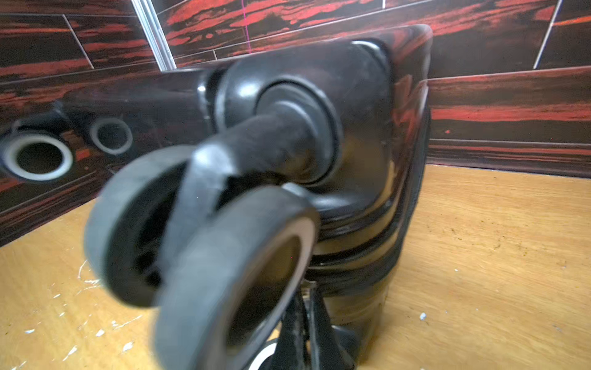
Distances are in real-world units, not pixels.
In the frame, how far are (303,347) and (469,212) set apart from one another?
0.360 m

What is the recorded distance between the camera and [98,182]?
592mm

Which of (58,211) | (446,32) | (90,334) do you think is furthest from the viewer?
(58,211)

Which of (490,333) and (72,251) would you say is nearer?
(490,333)

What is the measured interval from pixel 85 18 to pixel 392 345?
0.908 m

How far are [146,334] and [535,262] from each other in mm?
455

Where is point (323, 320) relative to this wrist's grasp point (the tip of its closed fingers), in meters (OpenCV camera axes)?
(0.009, -0.007, -0.024)

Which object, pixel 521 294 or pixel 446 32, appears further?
pixel 446 32

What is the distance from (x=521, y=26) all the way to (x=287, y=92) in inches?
17.68

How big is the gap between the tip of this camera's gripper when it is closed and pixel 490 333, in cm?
21.5

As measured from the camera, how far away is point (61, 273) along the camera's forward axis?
1.115 feet

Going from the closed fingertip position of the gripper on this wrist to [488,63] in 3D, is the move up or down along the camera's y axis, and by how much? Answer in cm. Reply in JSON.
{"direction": "up", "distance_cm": 23.5}

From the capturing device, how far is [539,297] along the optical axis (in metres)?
0.207

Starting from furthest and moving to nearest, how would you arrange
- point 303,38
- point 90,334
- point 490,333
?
point 303,38 > point 90,334 > point 490,333

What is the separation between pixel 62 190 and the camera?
0.535m

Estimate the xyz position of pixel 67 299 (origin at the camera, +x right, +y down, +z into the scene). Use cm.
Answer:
(-32.8, 15.4, 29.6)

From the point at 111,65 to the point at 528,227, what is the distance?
3.183 feet

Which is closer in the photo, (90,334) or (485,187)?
(90,334)

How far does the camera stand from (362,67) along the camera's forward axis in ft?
0.235

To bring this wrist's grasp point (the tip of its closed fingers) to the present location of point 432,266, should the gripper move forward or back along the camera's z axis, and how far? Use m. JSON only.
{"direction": "forward", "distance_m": 0.156}

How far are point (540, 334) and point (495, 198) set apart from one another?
7.94 inches

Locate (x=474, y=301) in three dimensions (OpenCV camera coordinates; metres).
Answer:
(0.184, 0.113, 0.213)

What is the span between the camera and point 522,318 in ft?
0.638

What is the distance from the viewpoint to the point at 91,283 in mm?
313

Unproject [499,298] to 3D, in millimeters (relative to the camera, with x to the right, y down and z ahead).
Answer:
(209, 109, 213)

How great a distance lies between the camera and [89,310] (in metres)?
0.277

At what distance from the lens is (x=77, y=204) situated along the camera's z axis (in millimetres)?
559
